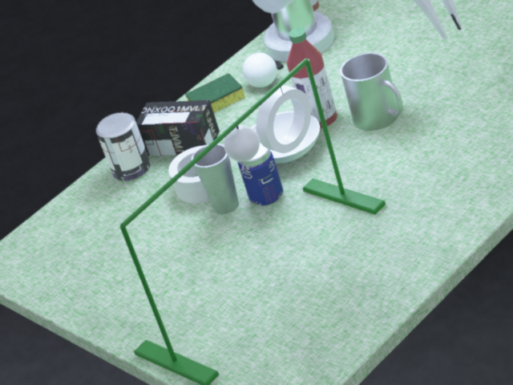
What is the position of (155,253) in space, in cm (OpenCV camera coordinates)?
(-17.6, 10.5, 260.5)

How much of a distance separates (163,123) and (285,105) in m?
0.244

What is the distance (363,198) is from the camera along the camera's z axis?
2.562 metres

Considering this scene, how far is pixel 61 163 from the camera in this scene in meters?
4.386

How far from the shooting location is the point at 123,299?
8.293ft

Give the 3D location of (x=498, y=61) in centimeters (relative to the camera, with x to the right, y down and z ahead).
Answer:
(45.1, -24.5, 280.3)

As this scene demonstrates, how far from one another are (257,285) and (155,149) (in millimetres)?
467

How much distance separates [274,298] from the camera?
2434 mm

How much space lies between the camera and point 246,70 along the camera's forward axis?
2.898 meters

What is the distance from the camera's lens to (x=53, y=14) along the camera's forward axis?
511.0cm

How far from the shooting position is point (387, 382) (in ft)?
11.055

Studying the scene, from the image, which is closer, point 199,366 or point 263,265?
point 199,366

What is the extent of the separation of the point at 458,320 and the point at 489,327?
0.255 ft

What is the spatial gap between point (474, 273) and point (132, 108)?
1.371 meters

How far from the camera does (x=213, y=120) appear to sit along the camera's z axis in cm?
282.1

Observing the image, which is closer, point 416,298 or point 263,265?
point 416,298

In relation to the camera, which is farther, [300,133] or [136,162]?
[136,162]
